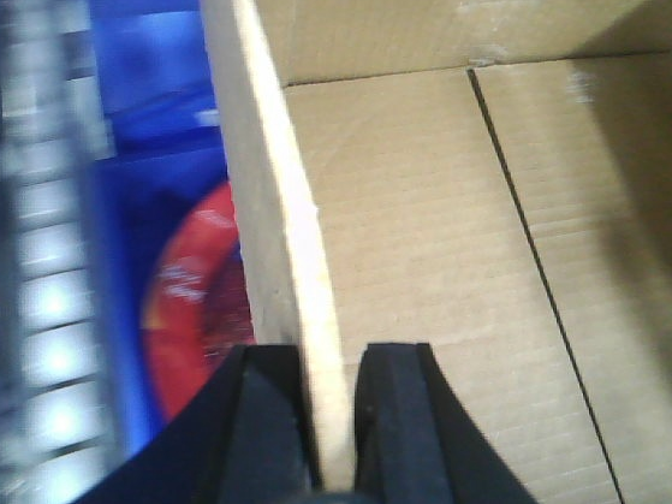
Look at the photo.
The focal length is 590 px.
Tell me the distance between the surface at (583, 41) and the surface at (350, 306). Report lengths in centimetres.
21.6 cm
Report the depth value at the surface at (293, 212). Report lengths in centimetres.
9.6 cm
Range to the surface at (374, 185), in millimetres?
324 mm
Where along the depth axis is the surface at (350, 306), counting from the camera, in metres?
0.305 m
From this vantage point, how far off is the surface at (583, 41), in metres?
0.357 m
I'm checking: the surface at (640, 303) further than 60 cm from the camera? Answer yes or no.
no
